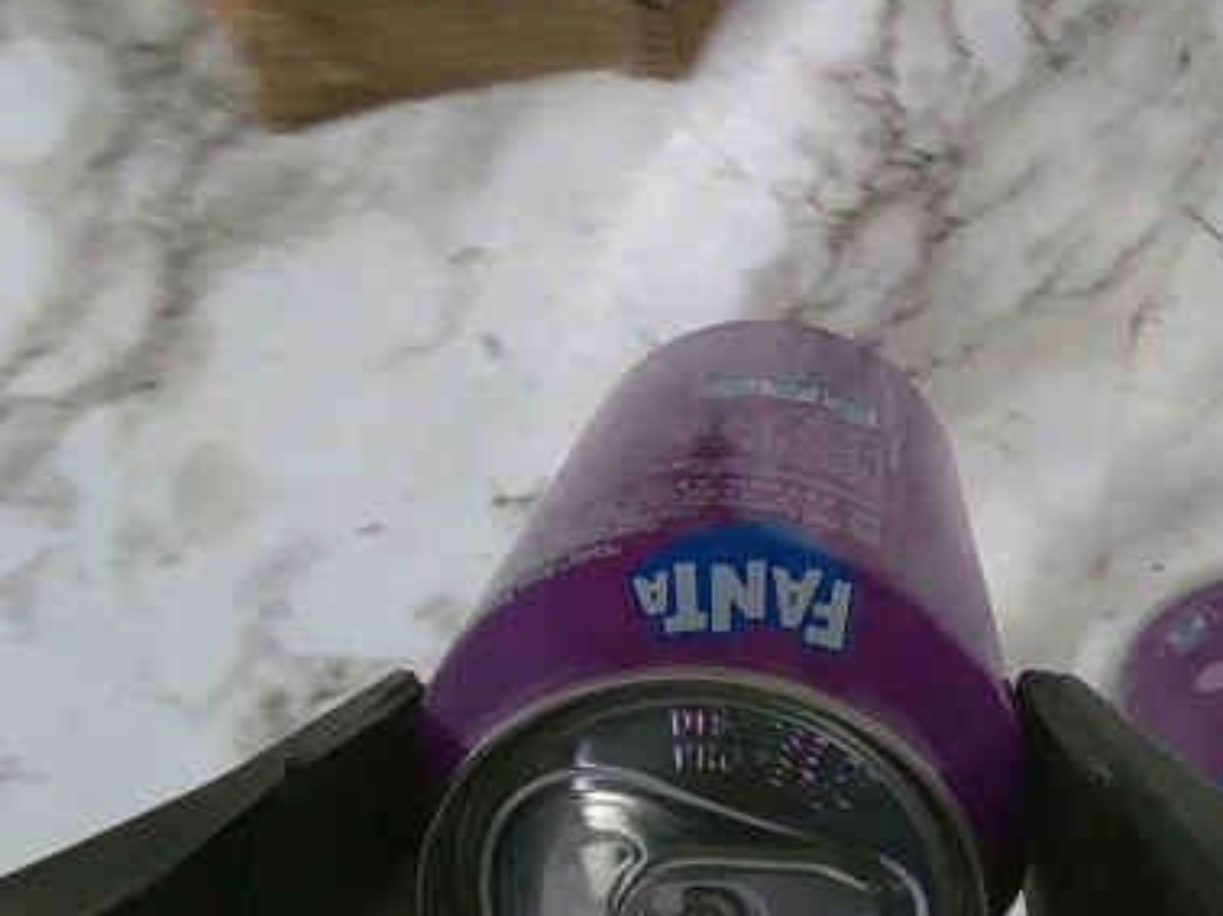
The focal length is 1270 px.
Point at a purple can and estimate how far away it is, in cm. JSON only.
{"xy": [713, 691], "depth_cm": 11.1}
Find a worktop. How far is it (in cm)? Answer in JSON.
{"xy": [1, 399], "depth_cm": 29.5}
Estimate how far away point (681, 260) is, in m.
0.261
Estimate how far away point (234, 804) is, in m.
0.100
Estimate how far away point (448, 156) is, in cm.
26.0
